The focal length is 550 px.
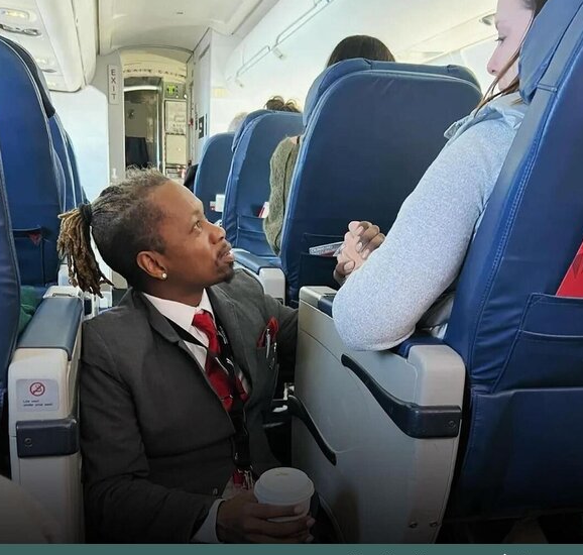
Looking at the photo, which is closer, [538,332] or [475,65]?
[538,332]

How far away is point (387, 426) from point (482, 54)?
4007mm

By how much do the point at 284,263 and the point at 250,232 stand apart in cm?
134

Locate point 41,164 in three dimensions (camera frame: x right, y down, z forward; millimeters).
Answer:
(-814, -367, 1775)

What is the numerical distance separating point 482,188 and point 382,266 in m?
0.22

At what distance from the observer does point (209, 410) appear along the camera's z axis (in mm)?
1375

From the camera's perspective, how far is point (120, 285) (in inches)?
250

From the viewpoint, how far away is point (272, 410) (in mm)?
2060

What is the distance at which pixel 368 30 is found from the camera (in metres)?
4.70

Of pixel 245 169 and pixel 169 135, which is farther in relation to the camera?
pixel 169 135

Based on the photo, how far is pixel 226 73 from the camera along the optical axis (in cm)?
851

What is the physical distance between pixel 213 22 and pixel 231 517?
8198 millimetres

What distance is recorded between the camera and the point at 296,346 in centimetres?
182

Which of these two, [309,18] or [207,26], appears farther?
[207,26]

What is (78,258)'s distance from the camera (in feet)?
4.95

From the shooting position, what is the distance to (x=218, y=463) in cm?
143

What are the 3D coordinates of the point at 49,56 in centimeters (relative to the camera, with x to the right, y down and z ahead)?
(-258, -236, 579)

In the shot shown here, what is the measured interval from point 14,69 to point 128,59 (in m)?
9.42

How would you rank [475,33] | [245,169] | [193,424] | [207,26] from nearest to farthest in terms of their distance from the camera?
[193,424] < [245,169] < [475,33] < [207,26]

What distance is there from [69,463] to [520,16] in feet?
4.10

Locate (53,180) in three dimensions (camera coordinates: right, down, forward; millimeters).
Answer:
(-794, -325, 1822)

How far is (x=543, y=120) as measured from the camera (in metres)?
0.83

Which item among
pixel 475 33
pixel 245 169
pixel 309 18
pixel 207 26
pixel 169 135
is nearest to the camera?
pixel 245 169
